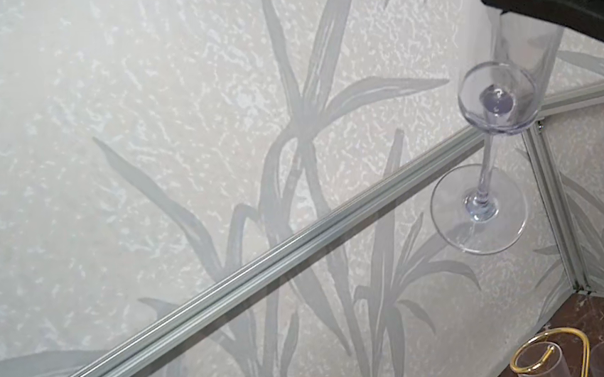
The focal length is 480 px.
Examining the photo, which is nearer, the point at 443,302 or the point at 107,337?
the point at 107,337

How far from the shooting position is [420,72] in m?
0.802

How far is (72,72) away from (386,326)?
19.57 inches

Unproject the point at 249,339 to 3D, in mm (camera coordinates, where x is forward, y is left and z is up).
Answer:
(674, 65, -190)

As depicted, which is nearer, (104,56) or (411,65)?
(104,56)

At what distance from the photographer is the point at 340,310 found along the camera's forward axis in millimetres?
725

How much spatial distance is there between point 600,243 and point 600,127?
9.40 inches

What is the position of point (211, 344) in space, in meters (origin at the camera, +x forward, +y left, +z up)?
(0.656, 0.109, -0.189)

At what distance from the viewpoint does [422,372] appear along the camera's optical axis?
0.771 m

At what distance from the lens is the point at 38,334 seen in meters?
0.598

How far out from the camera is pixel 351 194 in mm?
745

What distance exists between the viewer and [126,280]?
630 millimetres

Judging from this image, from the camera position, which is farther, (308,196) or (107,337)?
(308,196)

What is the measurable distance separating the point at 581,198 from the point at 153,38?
2.445ft

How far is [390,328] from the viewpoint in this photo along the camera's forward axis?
2.480ft

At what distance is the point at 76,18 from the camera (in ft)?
2.071

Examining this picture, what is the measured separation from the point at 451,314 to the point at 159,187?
490mm
